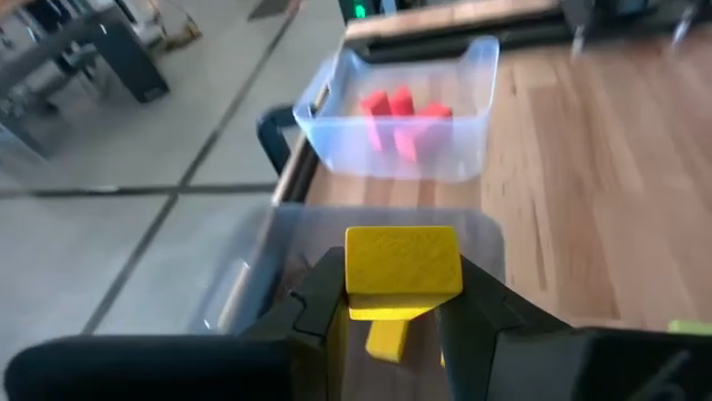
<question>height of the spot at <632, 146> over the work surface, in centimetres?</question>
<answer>0.0 cm</answer>
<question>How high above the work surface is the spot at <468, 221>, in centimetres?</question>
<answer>7.3 cm</answer>
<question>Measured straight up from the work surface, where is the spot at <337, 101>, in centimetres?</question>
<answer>3.6 cm</answer>
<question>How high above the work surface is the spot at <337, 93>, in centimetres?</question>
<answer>4.2 cm</answer>
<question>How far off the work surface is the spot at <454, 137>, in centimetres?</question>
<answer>5.5 cm</answer>
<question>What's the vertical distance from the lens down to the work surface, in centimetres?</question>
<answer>27.3 cm</answer>
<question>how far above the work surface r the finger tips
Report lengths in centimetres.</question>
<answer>17.9 cm</answer>
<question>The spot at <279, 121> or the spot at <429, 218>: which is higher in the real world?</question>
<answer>the spot at <429, 218></answer>
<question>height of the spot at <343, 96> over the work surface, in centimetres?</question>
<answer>3.3 cm</answer>
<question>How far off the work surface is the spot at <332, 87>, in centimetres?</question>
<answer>5.4 cm</answer>
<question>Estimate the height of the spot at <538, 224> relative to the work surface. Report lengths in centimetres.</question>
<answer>0.0 cm</answer>
